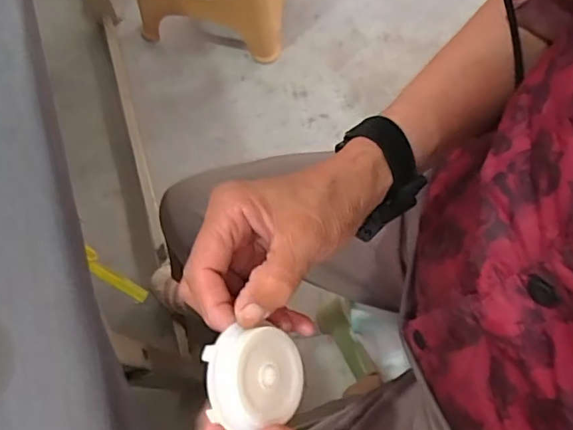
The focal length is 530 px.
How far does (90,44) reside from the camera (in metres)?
1.304

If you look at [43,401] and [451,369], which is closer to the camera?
[43,401]

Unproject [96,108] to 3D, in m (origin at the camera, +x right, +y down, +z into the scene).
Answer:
(-0.452, -0.257, 1.223)

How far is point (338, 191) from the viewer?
318mm

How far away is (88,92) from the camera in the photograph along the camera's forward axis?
122.4 centimetres

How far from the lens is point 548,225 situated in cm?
27.7

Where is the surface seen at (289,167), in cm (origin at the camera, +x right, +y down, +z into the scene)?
(0.3, -5.6, 59.7)

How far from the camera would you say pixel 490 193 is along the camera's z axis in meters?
0.318

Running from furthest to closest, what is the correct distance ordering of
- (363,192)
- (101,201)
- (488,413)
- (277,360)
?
1. (101,201)
2. (488,413)
3. (363,192)
4. (277,360)

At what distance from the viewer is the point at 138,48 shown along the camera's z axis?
1.259 m

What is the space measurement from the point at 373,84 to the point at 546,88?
1.033m

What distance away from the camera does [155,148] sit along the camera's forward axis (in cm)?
118.1

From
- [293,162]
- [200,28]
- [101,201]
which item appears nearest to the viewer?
[293,162]

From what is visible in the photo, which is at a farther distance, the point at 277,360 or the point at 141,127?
the point at 141,127

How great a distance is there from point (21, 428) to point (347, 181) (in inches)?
9.96

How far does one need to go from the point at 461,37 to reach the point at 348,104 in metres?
0.914

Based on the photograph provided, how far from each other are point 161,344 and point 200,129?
0.481 meters

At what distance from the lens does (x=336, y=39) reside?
126.0cm

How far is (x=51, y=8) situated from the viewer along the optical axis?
4.145 ft

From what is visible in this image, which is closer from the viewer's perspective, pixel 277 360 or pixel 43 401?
pixel 277 360

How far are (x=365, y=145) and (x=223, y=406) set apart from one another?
175 millimetres

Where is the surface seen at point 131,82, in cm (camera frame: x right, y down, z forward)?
(-37.2, -32.4, 123.2)

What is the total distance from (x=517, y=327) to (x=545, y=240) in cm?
4.8
